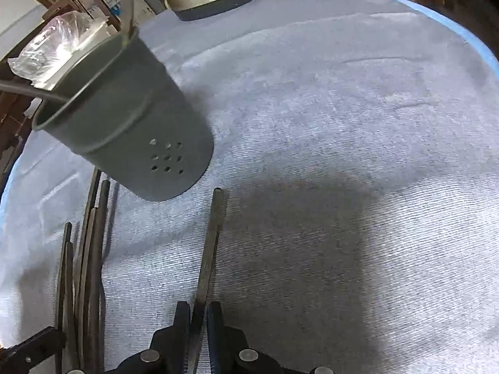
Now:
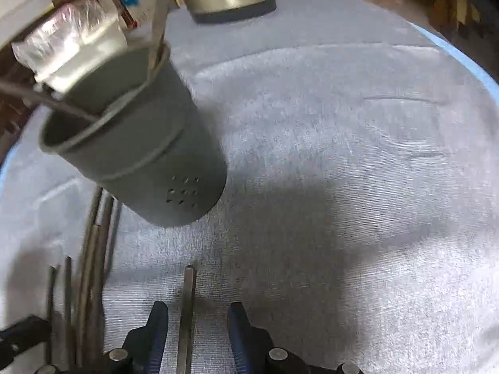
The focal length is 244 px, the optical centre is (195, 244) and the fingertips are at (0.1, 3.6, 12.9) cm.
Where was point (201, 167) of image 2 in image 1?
[183, 133]
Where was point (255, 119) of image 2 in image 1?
[238, 93]
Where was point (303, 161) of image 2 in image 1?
[287, 123]
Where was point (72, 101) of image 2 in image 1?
[61, 92]
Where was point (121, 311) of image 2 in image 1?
[119, 287]
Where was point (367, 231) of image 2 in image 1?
[359, 179]
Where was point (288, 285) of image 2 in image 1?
[281, 239]
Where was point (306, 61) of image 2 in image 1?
[285, 37]
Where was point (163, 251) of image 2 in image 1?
[157, 223]
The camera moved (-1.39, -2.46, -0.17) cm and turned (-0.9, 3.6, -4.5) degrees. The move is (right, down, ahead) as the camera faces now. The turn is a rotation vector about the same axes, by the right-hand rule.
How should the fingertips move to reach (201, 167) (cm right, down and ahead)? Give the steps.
Same point in image 1: (183, 133)
Lens distortion: too large to triangulate
Estimated depth ≈ 13.9 cm
Right of the camera = (x − centre x) × depth ÷ focal length = (201 − 195) × 13.9 ÷ 244 = 0.3 cm
Down from the camera = (y − centre y) × depth ÷ focal length = (167 − 244) × 13.9 ÷ 244 = -4.4 cm
From the fingertips = (right, down, depth) − fingertips = (0.3, -4.4, 13.9) − (0.1, 3.6, 12.9) = (0.2, -8.0, 1.0) cm
Would the fingertips close on that exact spot? no
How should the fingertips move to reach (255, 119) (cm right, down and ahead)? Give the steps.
Same point in image 1: (238, 93)
Lens distortion: too large to triangulate
Estimated depth ≈ 17.8 cm
Right of the camera ≈ 4.9 cm
Down from the camera ≈ -10.3 cm
From the fingertips = (right, down, depth) − fingertips = (4.9, -10.3, 17.8) − (0.1, 3.6, 12.9) = (4.8, -13.9, 4.9) cm
Would the fingertips close on that exact spot? no
